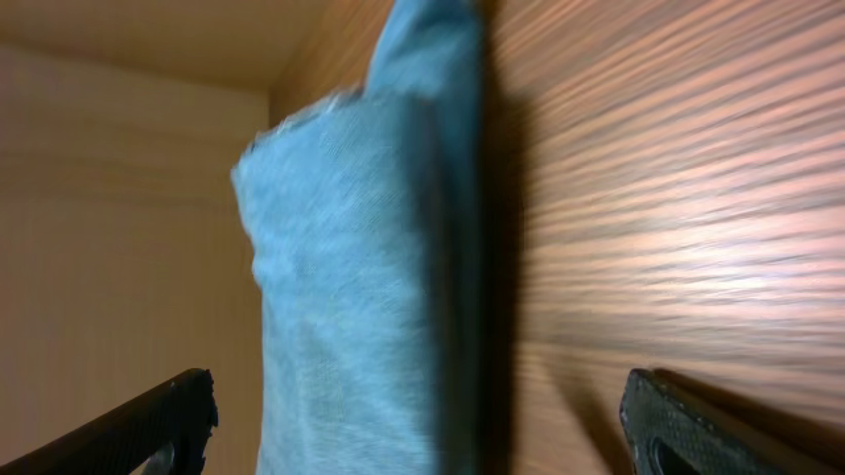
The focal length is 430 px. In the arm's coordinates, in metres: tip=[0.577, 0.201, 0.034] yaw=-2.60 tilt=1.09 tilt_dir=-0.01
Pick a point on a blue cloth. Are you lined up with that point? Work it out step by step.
Blue cloth: pixel (374, 172)
Where the gripper would land if lowered straight down: (557, 363)
Gap right in the picture: about -0.024 m
Gap up in the picture: about 0.052 m
Picture right, in the arm's axes = (cos(yaw), sin(yaw)) = (cos(-2.60), sin(-2.60)) = (-0.857, -0.516)
Picture up, in the arm's axes = (-sin(yaw), cos(yaw)) = (0.516, -0.857)
Move = gap right * picture right + gap up * picture up = -0.024 * (-0.857, -0.516) + 0.052 * (0.516, -0.857) = (0.047, -0.032) m
Target = tip + move = (0.577, 0.201) + (0.047, -0.032) = (0.624, 0.169) m
Length of the move = sqrt(0.047^2 + (-0.032)^2) = 0.057 m
Lined up (within 0.02 m)? 0.057 >= 0.02, so no
